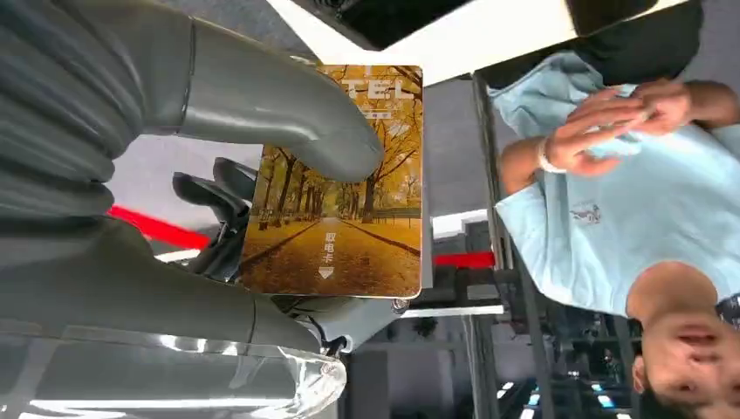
Work out how far the spot at [195, 164] is from the camera's viewpoint.
a) 1.2 m
b) 2.3 m
c) 0.6 m
=> b
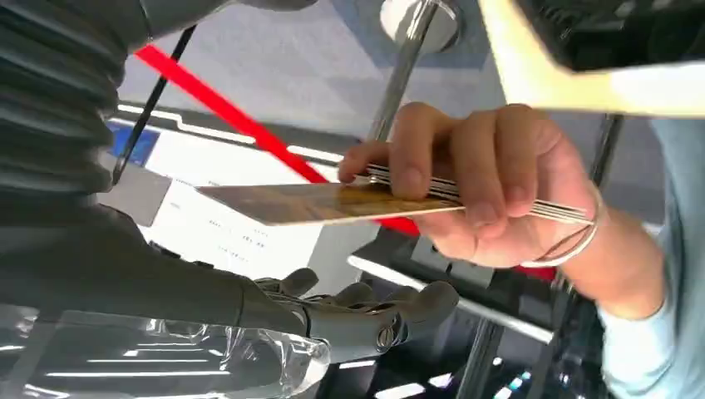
Work out how far the spot at [584, 65] is from the camera's viewpoint.
a) 1.3 m
b) 0.7 m
c) 0.3 m
d) 0.2 m
=> c
